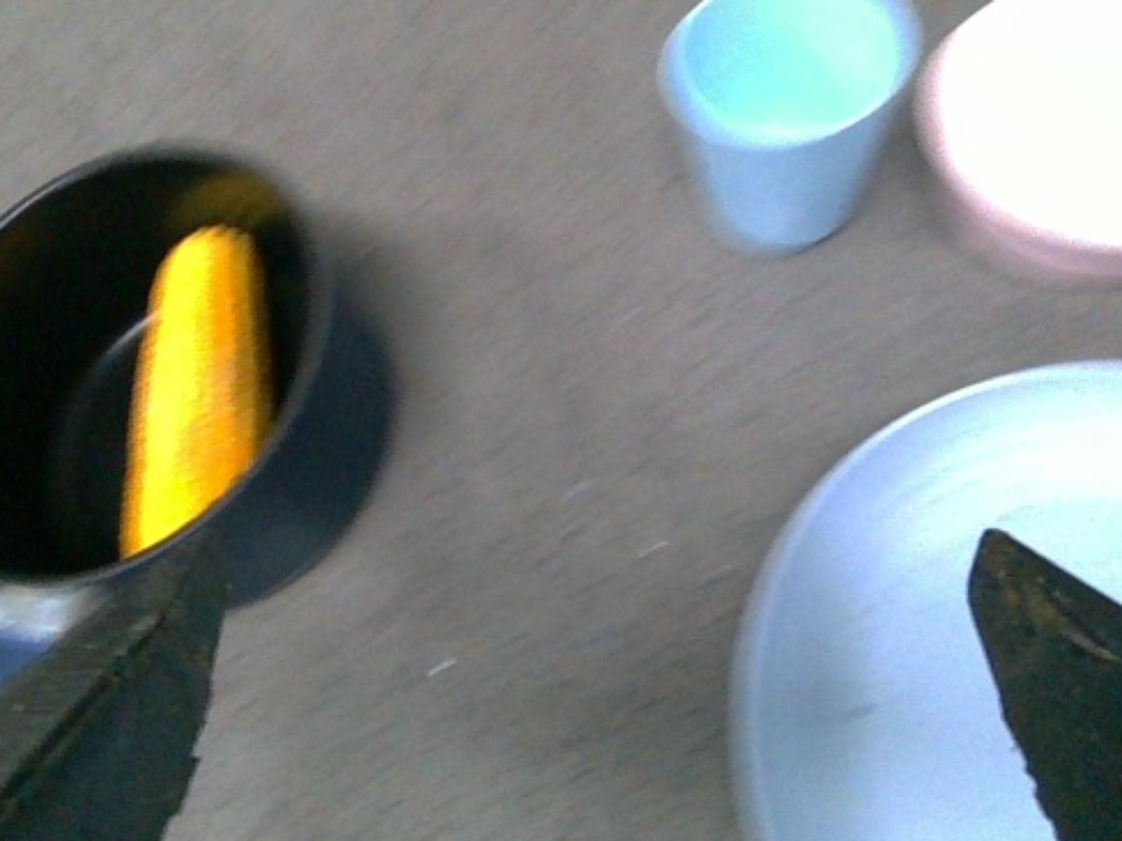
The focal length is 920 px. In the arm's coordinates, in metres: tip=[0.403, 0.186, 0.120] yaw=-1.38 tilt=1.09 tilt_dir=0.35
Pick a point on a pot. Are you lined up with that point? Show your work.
Pot: at (113, 391)
Spot straight below the gripper: (732, 778)
Offset right in the picture ~ -0.249 m
Offset up in the picture ~ 0.159 m
Picture right, in the arm's axes = (cos(yaw), sin(yaw)) = (cos(-1.38), sin(-1.38)) = (0.190, -0.982)
Picture up, in the arm's axes = (-sin(yaw), cos(yaw)) = (0.982, 0.190)
Move = offset right * picture right + offset up * picture up = -0.249 * (0.190, -0.982) + 0.159 * (0.982, 0.190) = (0.109, 0.275) m
New position = tip + move = (0.403, 0.186) + (0.109, 0.275) = (0.512, 0.461) m
Distance to move = sqrt(0.109**2 + 0.275**2) = 0.296 m
Lined up (within 0.02 m)? 0.296 >= 0.02, so no
